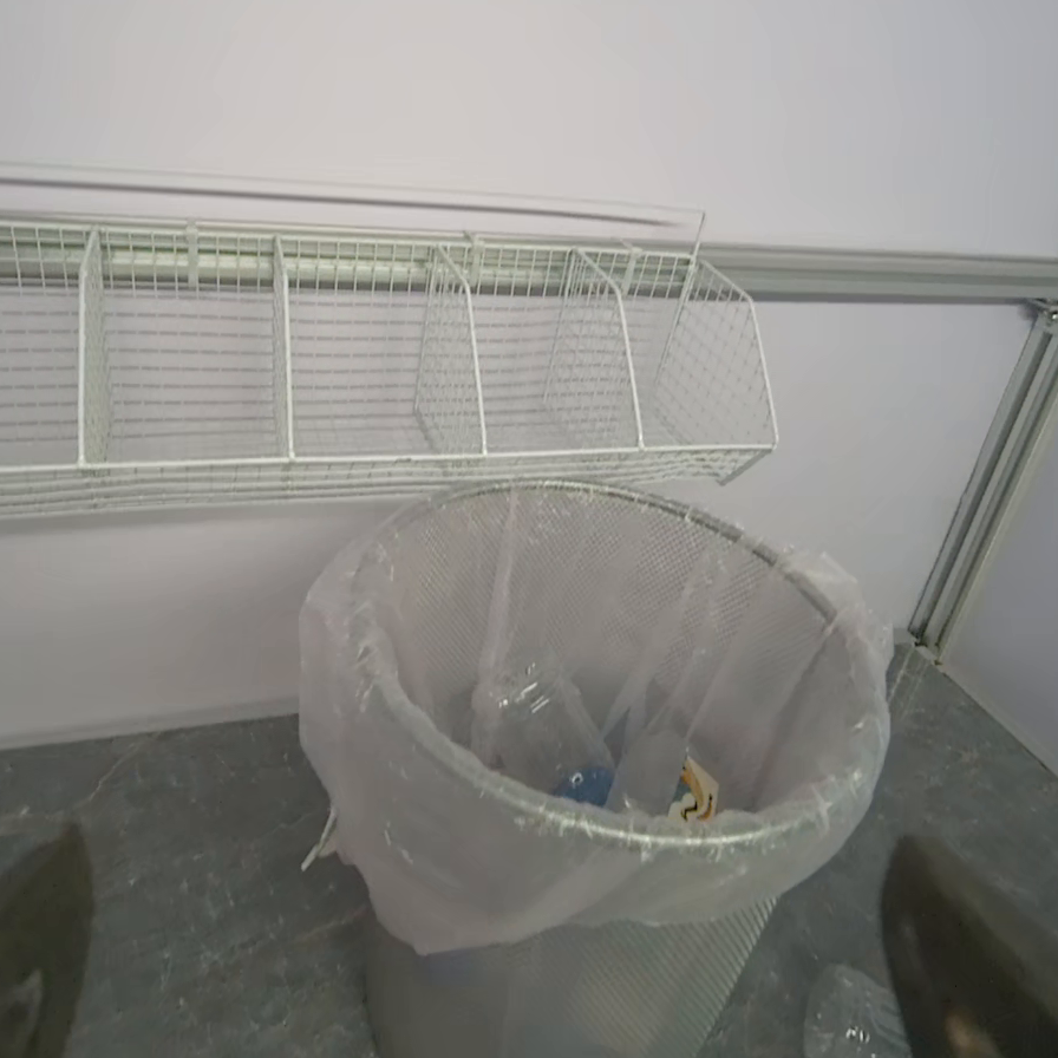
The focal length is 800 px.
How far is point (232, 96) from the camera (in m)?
0.511
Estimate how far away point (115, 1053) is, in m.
0.464
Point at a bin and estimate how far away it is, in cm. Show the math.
Position in the image: (563, 923)
Edges: (333, 814), (853, 827)
Apparent size = √((853 - 333)² + (827 - 814)²) = 520 px
Actual size ≈ 21.3 cm
Depth = focal length · actual size / apparent size = 800 · 21.3 / 520 = 32.8 cm
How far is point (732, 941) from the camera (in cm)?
35.8
